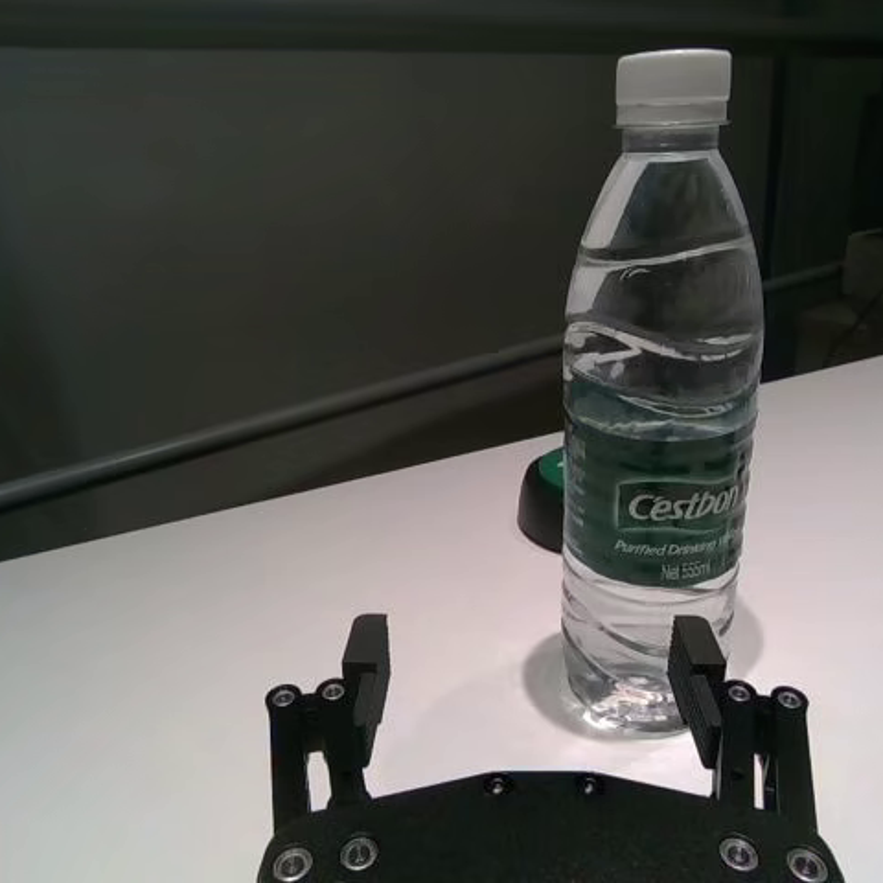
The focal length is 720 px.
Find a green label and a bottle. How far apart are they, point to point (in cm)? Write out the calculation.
Green label: pixel (655, 506), depth ~ 23.2 cm
Bottle: pixel (665, 339), depth ~ 21.2 cm
Difference in the image plane ~ 5.1 cm
Depth difference = 23.2 - 21.2 = 2.0 cm
Straight-line distance = sqrt(difference in the image plane**2 + depth difference**2) = sqrt(5.1**2 + 2.0**2) = 5.5 cm
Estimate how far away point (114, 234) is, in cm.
76.1
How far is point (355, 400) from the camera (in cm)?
75.0
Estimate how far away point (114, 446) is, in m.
0.835
